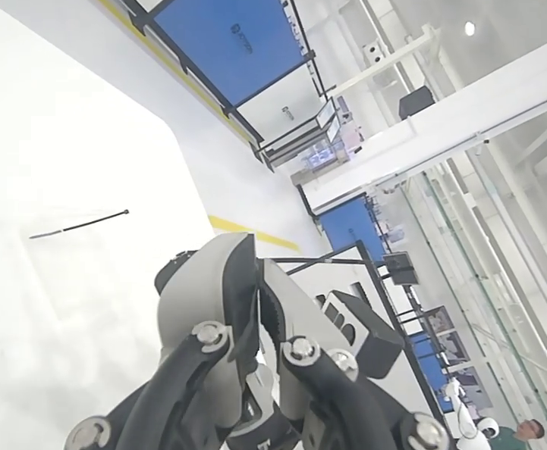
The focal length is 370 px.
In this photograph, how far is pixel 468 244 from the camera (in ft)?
16.12

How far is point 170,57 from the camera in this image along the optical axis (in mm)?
2475

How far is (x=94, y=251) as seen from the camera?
1.184 feet

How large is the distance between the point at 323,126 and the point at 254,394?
3307 millimetres

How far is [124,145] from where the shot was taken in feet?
1.66

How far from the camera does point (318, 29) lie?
5.26 meters

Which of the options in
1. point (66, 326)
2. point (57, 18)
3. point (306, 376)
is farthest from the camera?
point (57, 18)

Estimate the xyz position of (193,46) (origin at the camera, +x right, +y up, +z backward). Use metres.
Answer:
(-0.560, 1.235, -2.495)

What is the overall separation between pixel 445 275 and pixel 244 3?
4286mm

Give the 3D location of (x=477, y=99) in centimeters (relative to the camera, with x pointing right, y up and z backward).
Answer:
(182.8, 111.6, -330.4)

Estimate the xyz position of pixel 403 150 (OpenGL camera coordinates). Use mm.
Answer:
(1319, 743, -3648)

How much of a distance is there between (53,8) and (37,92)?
1506 mm

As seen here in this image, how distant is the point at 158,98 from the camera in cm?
204.2

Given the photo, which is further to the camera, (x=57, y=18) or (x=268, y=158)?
(x=268, y=158)

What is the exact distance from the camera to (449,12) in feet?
15.10

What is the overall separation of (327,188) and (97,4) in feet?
8.90

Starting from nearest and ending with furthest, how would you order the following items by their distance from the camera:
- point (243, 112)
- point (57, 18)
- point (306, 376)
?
1. point (306, 376)
2. point (57, 18)
3. point (243, 112)

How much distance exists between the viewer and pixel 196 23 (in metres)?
2.37

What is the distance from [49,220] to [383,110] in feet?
17.23

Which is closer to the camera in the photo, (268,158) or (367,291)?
(367,291)

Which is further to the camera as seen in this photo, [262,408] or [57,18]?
[57,18]

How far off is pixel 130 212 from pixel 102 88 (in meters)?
0.20

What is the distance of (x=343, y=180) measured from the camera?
153.75 inches
